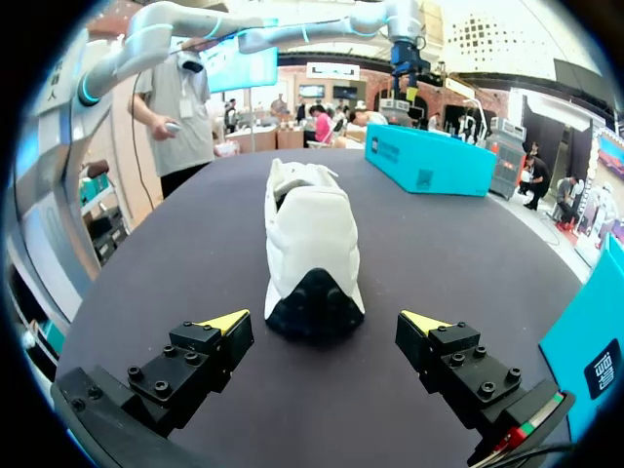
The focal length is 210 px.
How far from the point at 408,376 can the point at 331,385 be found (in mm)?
62

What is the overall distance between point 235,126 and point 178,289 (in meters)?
4.632

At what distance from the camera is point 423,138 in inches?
14.63

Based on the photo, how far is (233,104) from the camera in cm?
345.9

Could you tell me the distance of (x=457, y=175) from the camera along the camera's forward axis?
1.408 ft

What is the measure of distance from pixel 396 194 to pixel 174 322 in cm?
46.0

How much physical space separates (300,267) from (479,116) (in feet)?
19.048

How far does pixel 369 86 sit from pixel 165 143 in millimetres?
6260

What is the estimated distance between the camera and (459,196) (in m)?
0.455

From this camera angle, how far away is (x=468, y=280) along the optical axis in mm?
215

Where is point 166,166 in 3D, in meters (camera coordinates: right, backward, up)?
(-0.739, -0.696, 0.341)

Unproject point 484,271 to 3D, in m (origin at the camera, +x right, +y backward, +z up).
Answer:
(0.226, -0.227, -0.045)

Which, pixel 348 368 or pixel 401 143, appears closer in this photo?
pixel 348 368

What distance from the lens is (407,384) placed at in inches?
4.89

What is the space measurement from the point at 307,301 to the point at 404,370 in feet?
0.332

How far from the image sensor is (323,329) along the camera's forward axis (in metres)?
0.154

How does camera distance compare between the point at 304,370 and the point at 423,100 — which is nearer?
the point at 304,370

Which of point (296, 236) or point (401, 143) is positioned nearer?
point (296, 236)

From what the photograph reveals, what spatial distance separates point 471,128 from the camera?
3587mm

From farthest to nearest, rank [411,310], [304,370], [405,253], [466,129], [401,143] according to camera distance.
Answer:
[466,129]
[401,143]
[405,253]
[411,310]
[304,370]

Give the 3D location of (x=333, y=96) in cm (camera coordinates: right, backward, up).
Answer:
(24.5, -495.8, 421.3)

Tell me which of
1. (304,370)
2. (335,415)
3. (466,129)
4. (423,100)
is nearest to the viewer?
(335,415)

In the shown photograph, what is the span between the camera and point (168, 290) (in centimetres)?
19.5
